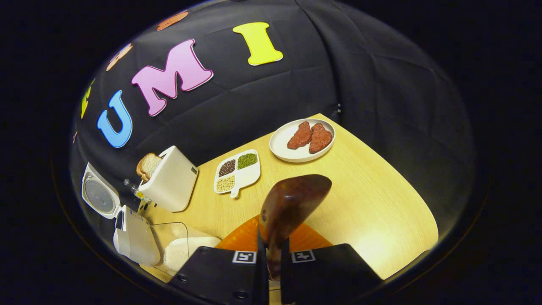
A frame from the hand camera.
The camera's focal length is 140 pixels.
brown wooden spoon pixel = (292, 203)
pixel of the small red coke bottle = no small red coke bottle in this image
